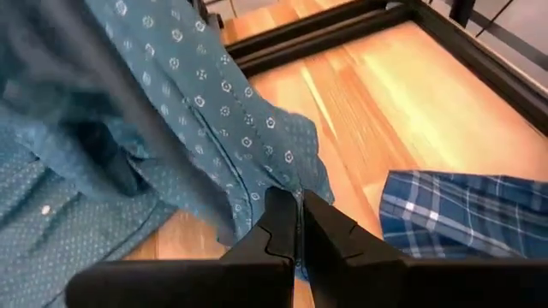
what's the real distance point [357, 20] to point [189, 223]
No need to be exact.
37 centimetres
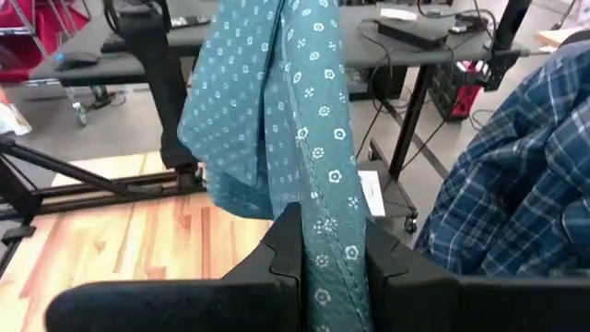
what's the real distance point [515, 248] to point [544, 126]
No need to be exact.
16 centimetres
